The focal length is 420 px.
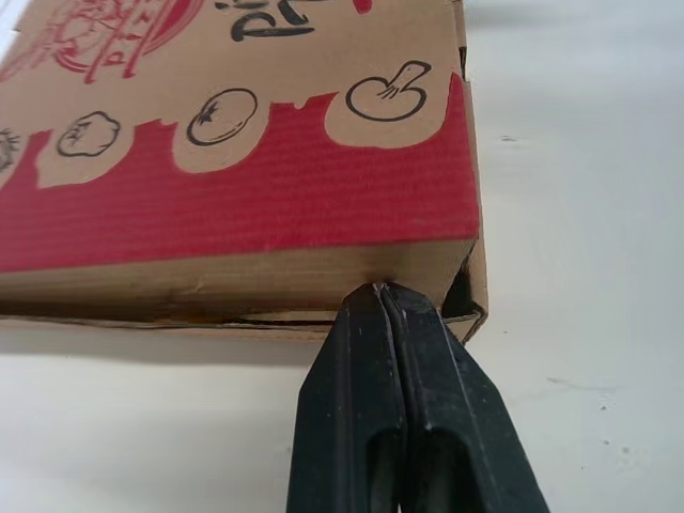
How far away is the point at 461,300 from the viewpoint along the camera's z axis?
0.372 feet

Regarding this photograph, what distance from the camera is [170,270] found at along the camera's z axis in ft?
0.361

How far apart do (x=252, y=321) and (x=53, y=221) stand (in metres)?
0.065

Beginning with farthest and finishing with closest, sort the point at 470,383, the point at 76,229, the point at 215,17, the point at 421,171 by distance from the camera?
the point at 215,17, the point at 76,229, the point at 421,171, the point at 470,383

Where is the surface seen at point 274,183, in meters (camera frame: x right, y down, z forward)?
(-0.017, -0.018, 0.104)

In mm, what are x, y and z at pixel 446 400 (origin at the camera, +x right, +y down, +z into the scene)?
(15, 21, 60)

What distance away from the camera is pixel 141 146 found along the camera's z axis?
0.415 feet

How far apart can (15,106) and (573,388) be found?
0.741 feet

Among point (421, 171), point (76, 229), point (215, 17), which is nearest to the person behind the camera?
point (421, 171)

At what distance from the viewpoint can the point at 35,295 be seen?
134 millimetres

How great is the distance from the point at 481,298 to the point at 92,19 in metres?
0.192

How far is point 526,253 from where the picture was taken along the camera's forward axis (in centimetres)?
16.8

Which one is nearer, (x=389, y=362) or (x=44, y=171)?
(x=389, y=362)

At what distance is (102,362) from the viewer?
0.154 metres

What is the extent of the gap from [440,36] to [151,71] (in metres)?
0.099

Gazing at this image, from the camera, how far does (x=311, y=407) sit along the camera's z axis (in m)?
0.062

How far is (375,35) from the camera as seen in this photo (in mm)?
122

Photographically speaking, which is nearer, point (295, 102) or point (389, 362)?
point (389, 362)

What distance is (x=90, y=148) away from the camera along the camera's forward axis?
0.435ft

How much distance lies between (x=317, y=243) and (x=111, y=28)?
5.78 inches

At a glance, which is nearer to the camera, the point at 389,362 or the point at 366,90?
the point at 389,362

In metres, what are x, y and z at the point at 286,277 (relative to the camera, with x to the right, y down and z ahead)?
(-0.015, 0.005, 0.107)
